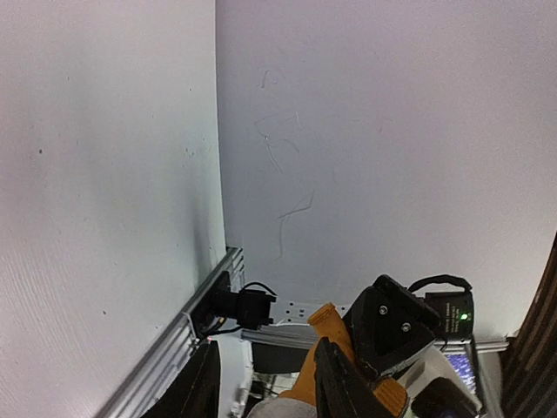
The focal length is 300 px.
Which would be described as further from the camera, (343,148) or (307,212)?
(307,212)

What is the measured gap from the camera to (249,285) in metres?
0.837

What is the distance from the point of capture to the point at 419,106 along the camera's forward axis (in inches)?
23.55

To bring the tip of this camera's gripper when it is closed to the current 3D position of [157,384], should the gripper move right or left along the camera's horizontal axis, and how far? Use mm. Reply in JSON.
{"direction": "left", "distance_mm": 30}

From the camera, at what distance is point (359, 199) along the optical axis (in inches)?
27.42

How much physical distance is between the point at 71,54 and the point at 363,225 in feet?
2.244

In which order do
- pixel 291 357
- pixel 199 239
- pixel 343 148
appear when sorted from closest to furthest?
pixel 199 239
pixel 343 148
pixel 291 357

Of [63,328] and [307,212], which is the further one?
[307,212]

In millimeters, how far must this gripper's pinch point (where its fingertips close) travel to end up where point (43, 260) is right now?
285

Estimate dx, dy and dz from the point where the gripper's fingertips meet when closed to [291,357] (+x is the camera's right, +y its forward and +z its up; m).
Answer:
(0.111, 1.371, -0.783)

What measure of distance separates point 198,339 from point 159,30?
603mm

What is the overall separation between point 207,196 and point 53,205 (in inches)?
15.93

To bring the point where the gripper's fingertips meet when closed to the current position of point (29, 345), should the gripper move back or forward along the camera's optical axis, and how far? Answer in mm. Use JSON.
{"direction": "forward", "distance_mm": 118}

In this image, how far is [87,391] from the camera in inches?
11.12

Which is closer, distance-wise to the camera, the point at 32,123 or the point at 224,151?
the point at 32,123

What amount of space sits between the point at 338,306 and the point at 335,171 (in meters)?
0.386

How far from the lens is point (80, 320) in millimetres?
292

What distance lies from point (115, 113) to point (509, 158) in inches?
32.81

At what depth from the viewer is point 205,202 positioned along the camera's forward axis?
2.129 feet

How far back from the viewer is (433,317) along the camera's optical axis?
0.628 feet

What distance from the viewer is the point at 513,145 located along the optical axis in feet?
1.830

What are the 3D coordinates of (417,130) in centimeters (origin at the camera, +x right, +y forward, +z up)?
(33.7, 61.6, 17.0)

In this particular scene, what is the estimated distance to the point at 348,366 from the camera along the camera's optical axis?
7.8 centimetres

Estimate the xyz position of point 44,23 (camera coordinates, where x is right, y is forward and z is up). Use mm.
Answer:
(-238, 207, 190)

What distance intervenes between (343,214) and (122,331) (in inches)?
21.67

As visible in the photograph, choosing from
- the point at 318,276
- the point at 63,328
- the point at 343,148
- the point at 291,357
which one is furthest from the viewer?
the point at 291,357

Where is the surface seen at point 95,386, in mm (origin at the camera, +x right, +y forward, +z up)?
(-238, 299, -246)
